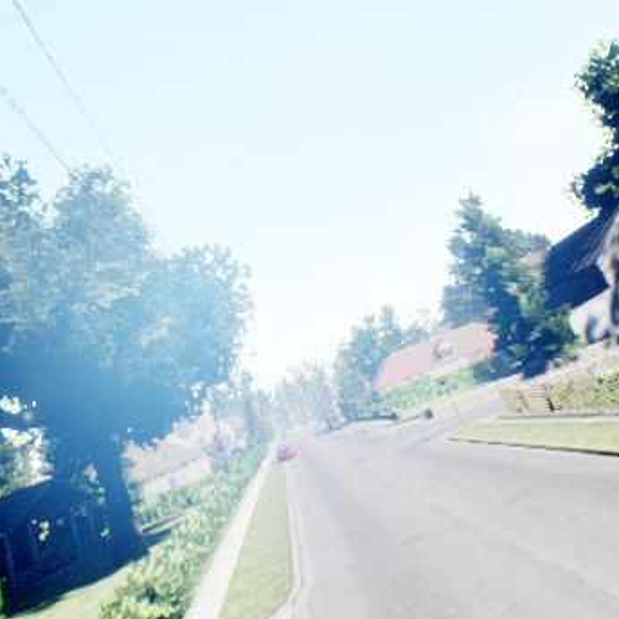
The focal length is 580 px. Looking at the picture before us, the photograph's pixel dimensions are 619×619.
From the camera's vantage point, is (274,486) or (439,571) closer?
(439,571)

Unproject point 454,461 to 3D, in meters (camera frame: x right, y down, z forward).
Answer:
(5.59, 5.82, 24.69)

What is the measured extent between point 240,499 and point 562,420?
70.1 ft

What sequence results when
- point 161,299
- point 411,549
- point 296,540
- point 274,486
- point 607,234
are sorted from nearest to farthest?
point 411,549 < point 296,540 < point 161,299 < point 274,486 < point 607,234

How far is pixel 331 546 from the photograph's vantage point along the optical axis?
59.7 feet

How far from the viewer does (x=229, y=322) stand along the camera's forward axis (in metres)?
36.8

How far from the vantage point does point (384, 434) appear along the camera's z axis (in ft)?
165

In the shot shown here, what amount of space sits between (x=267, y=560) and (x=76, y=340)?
10818mm

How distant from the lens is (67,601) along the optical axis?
2619 centimetres

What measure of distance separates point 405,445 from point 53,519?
3540 centimetres

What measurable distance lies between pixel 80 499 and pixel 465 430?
94.3 feet

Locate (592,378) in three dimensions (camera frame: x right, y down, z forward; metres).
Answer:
(10.40, 2.36, 23.15)

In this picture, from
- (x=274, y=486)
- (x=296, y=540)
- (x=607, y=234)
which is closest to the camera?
(x=296, y=540)

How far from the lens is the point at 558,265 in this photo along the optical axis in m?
63.4

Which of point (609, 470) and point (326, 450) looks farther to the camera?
point (326, 450)

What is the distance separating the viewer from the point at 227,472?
53042 millimetres

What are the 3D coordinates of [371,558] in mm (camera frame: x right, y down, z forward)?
(1392, 5917, 15255)

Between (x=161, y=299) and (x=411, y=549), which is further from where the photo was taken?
(x=161, y=299)

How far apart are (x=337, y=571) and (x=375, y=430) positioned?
4361 cm

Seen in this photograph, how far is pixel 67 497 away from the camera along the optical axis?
42131 millimetres

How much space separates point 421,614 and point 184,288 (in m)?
22.4

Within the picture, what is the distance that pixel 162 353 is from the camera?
2652cm

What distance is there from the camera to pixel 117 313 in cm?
2560
